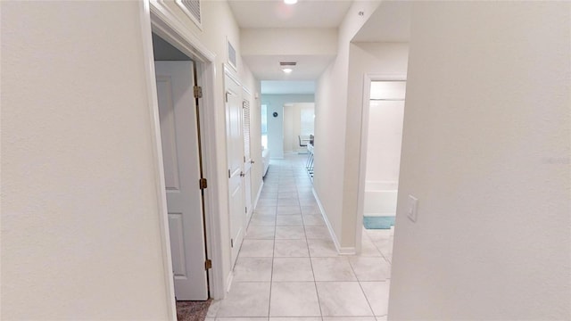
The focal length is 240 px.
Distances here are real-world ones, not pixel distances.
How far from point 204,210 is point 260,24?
89.1 inches

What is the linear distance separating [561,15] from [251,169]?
12.1 feet

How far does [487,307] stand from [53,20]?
4.86ft

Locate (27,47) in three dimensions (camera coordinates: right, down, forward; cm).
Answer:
(-55, -24, 51)

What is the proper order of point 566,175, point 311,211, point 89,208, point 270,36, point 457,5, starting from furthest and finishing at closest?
point 311,211
point 270,36
point 457,5
point 89,208
point 566,175

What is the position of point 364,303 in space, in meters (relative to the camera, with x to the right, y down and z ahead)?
(0.69, 1.25, 2.07)

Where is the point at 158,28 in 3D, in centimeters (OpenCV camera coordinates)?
(-60, -62, 112)

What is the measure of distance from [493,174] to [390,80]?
2.08 m

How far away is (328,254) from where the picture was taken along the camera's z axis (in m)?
2.85

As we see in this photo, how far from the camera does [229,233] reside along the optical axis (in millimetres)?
2350

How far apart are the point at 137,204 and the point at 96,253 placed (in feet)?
0.74

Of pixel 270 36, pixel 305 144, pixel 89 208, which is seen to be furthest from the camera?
pixel 305 144

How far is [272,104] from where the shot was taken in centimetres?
938

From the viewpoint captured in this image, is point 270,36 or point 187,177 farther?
point 270,36

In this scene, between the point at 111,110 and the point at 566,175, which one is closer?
the point at 566,175

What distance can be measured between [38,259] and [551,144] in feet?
4.13

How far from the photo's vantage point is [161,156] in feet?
3.45

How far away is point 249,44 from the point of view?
2.98 metres

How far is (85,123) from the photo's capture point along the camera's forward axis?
26.1 inches

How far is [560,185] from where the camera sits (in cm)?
58

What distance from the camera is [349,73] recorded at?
2.51 metres

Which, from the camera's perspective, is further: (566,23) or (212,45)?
(212,45)

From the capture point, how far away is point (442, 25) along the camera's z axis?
1.00 metres
